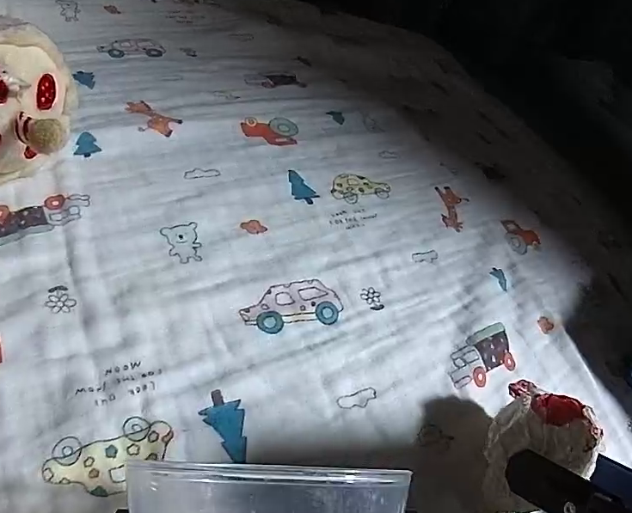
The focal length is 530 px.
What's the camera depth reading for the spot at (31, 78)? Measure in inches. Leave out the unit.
8.5

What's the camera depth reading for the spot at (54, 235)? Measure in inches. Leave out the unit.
9.2

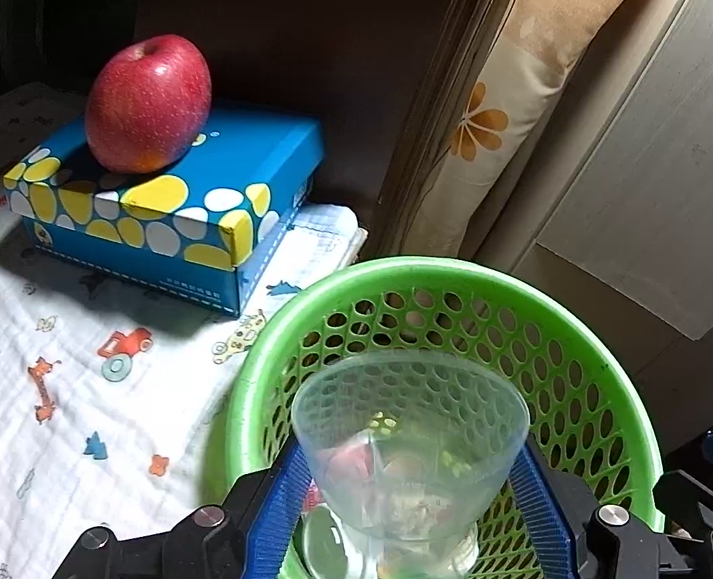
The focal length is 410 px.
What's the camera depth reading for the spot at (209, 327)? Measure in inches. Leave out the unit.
10.5

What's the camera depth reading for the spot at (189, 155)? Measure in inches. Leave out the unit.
10.0

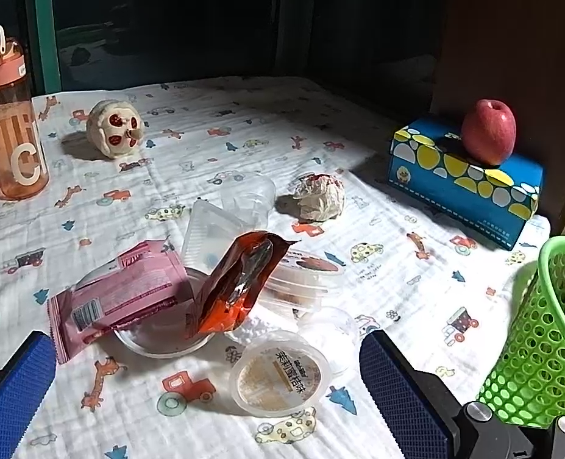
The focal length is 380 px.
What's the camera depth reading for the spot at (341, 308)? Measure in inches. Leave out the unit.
13.7

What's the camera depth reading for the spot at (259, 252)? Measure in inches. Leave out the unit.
9.9

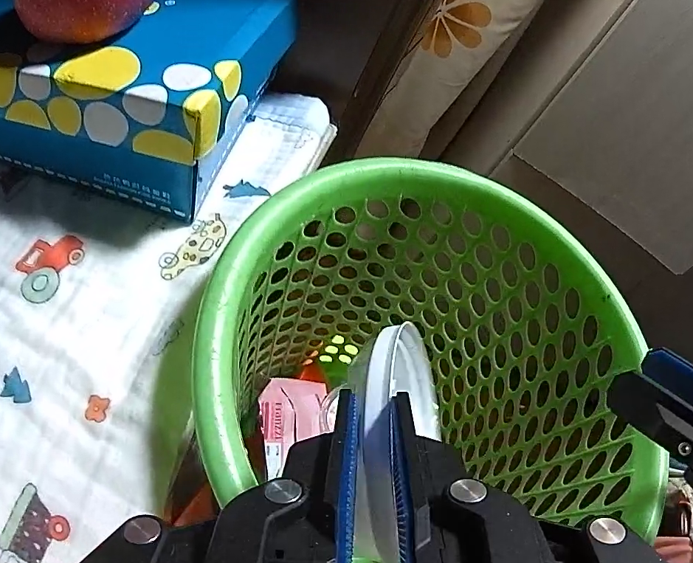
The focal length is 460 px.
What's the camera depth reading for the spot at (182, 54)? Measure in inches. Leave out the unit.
7.5

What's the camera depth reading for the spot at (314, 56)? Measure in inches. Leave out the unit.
11.9

